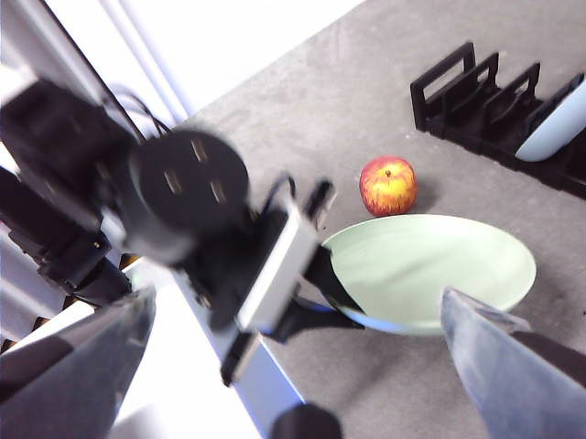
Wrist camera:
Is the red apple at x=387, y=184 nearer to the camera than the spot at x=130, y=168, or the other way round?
The spot at x=130, y=168.
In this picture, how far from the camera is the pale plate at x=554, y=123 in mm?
390 mm.
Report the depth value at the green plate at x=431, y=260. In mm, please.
380 mm.
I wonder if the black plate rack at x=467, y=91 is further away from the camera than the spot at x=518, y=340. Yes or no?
Yes.
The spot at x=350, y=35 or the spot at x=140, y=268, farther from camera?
The spot at x=350, y=35.
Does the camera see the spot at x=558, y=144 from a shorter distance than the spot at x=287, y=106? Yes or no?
Yes.
